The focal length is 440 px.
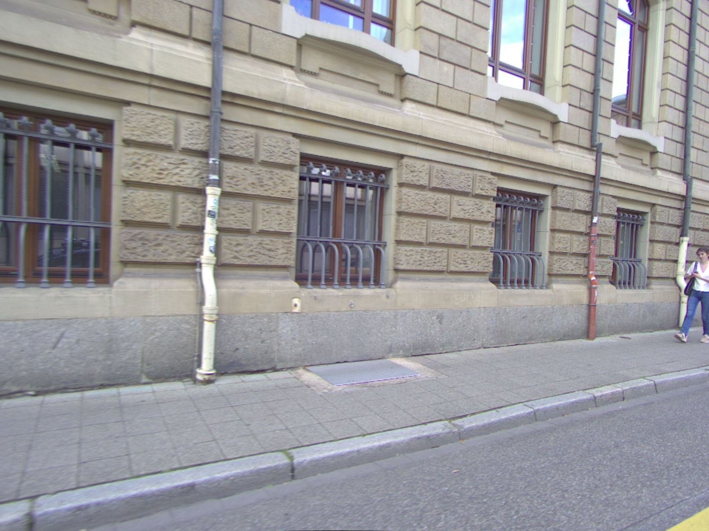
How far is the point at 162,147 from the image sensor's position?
4511 mm

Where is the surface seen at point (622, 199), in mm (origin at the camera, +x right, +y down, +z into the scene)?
(5638, -1344, 9423)

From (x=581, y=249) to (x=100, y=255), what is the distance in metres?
8.07

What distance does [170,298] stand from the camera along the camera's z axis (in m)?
4.49

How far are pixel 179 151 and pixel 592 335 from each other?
25.5 feet

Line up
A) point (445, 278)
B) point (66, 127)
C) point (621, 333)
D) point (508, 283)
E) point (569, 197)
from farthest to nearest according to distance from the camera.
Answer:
point (621, 333) > point (569, 197) > point (508, 283) > point (445, 278) > point (66, 127)

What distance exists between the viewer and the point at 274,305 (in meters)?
5.09

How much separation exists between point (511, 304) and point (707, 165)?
8.23m

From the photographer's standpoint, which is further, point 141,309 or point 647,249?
point 647,249

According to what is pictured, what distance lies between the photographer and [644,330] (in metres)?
9.27

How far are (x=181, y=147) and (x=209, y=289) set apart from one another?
1488 millimetres

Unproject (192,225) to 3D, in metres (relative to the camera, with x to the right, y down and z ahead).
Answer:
(-1.77, -0.42, 4.71)

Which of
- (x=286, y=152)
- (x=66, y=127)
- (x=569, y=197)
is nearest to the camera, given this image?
(x=66, y=127)

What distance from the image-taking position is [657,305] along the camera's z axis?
1002 cm

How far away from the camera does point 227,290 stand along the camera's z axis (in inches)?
187

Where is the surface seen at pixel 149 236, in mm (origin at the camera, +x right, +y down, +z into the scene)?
(-2119, -291, 4433)

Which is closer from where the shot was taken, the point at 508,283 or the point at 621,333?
the point at 508,283

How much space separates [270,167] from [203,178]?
831 millimetres

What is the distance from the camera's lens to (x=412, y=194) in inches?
244

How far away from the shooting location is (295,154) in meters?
5.30

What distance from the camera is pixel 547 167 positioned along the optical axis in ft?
25.5

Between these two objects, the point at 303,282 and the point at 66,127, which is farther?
the point at 303,282

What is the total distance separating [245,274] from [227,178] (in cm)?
105
